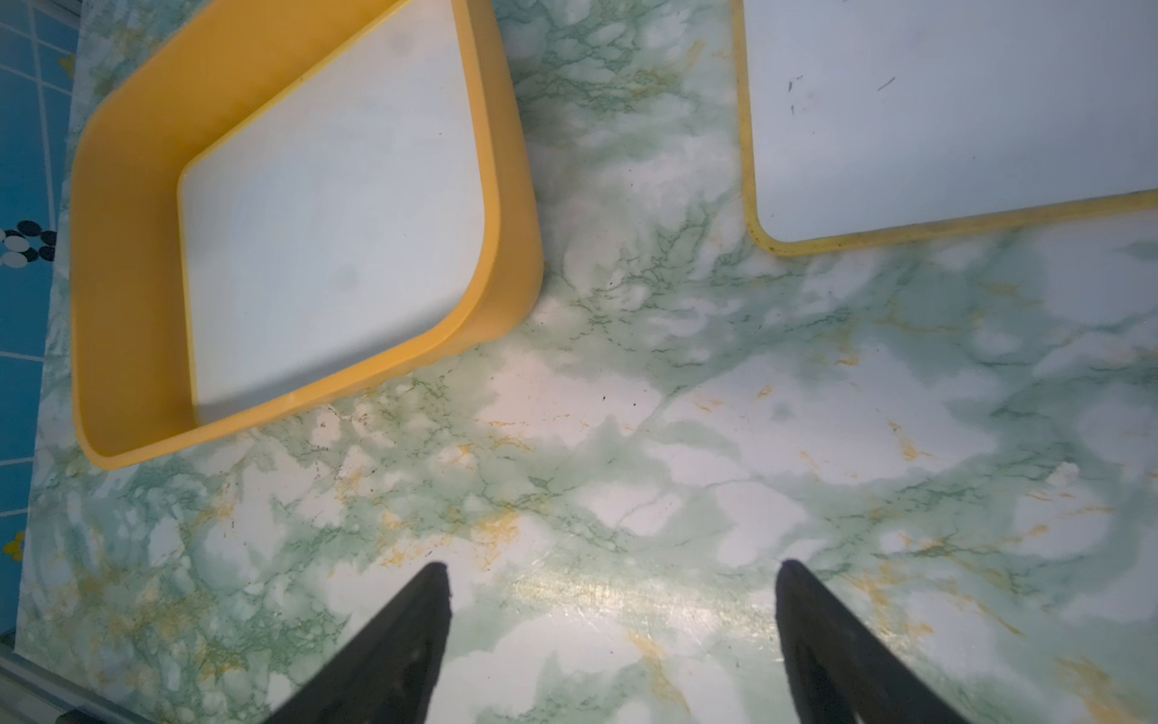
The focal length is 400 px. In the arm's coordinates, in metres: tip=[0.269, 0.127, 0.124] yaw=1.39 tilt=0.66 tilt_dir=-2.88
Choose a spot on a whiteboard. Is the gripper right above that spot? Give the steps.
Whiteboard: pixel (926, 109)
Spot straight below the gripper: (673, 494)
Error right in the picture ≈ 0.115 m
Error up in the picture ≈ 0.163 m
Picture right, in the arm's axes = (cos(yaw), sin(yaw)) = (cos(1.39), sin(1.39)) = (0.180, 0.984)
Picture up, in the arm's axes = (-sin(yaw), cos(yaw)) = (-0.984, 0.180)
Move = error right · picture right + error up · picture up = 0.115 · (0.180, 0.984) + 0.163 · (-0.984, 0.180) = (-0.140, 0.142) m
Target = tip + move = (0.269, 0.127) + (-0.140, 0.142) = (0.129, 0.269) m
Length of the move = √((-0.140)² + 0.142²) = 0.199 m
Lined up (within 0.02 m)? 0.199 ≥ 0.02, so no
